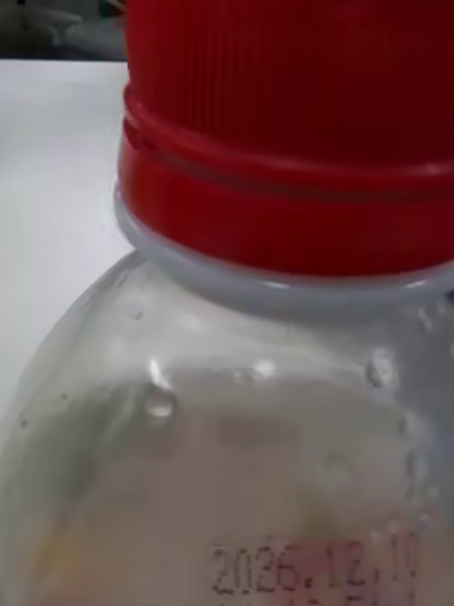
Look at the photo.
How far apart are point (36, 51) and point (56, 150) in real space, point to point, in inches? Return JSON.
Answer: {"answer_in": 130.6}
Going by depth from the camera, is point (51, 291) the nearer one relative to point (77, 167)? Return JSON.
Answer: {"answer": true}
Which one's nearer, point (56, 150) or point (2, 235)? Return JSON.
Answer: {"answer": "point (2, 235)"}
Is it more than 40 in from the camera to point (22, 121)? Return JSON.
Answer: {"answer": false}
Which is closer: point (11, 371), point (36, 51)? Return JSON.
Answer: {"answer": "point (11, 371)"}
